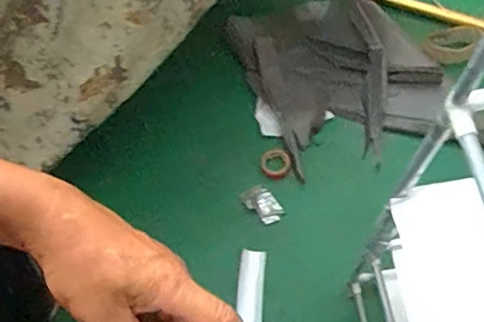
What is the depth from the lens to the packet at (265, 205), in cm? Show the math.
Edges: (248, 190), (280, 220)
Actual span across the view ≈ 7.3 cm
Span in pixels = sqrt((280 - 248)^2 + (220 - 190)^2) = 44 px
Focal length ≈ 540 px
Distance from the camera = focal length * actual span / span in pixels = 540 * 7.3 / 44 = 89.6 cm
